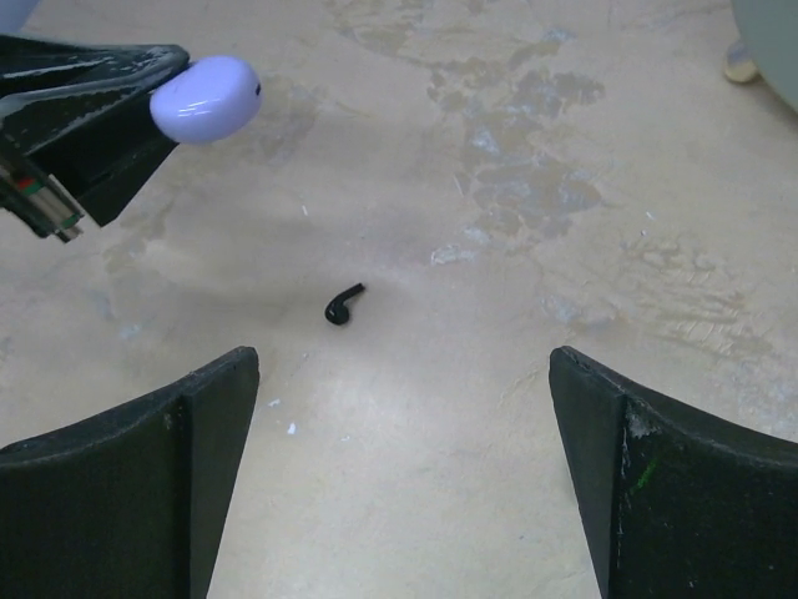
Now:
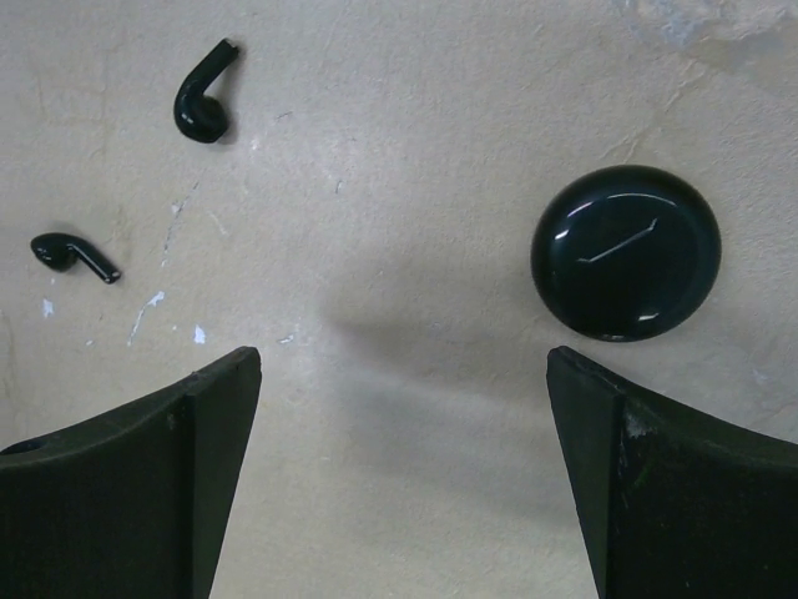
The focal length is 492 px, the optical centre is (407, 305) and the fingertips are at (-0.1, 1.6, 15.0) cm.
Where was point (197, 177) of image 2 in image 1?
[323, 341]
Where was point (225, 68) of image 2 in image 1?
[356, 294]
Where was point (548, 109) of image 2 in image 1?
[504, 338]
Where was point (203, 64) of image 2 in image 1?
[348, 290]
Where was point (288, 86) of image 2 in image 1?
[383, 307]
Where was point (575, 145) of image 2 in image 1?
[516, 356]
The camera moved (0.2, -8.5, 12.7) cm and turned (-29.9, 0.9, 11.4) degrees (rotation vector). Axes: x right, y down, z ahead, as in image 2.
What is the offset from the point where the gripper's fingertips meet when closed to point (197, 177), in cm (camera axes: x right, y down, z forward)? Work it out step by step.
Match in image 1: (323, 341)
Lens distortion: small
Without the rotation = (323, 341) rotated by (29.9, -0.9, -11.4) degrees = (288, 89)
Parallax in x = 288 - 197 = 91 px
Pixels from centre = 288 - 407 = -119 px
Depth = (focal length × move right - pixels from centre × move ahead) / parallax = (492 × 0.2 - (-119) × 12.7) / 91 = (98.4 - (-1511.3)) / 91 = 1609.7 / 91 = 17.7 cm
Right of the camera = (x - centre x) × depth / focal length = (197 - 407) × 17.7 / 492 = -7.6 cm
Down from the camera = (y - centre y) × depth / focal length = (177 - 305) × 17.7 / 492 = -4.6 cm
From the fingertips = (right, down, depth) - fingertips = (-7.6, -4.6, 17.7) - (-0.1, 1.6, 15.0) = (-7.5, -6.2, 2.7) cm
Between the fingers? no
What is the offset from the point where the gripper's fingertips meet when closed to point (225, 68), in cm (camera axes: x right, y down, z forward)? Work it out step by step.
Match in image 1: (356, 294)
Lens distortion: small
Without the rotation = (356, 294) rotated by (29.9, -0.9, -11.4) degrees = (309, 23)
Parallax in x = 309 - 225 = 84 px
Pixels from centre = 309 - 407 = -98 px
Depth = (focal length × move right - pixels from centre × move ahead) / parallax = (492 × 0.2 - (-98) × 12.7) / 84 = (98.4 - (-1244.6)) / 84 = 1343 / 84 = 16.0 cm
Right of the camera = (x - centre x) × depth / focal length = (225 - 407) × 16.0 / 492 = -5.9 cm
Down from the camera = (y - centre y) × depth / focal length = (68 - 305) × 16.0 / 492 = -7.7 cm
From the fingertips = (right, down, depth) - fingertips = (-5.9, -7.7, 16.0) - (-0.1, 1.6, 15.0) = (-5.8, -9.3, 1.0) cm
Between the fingers? no
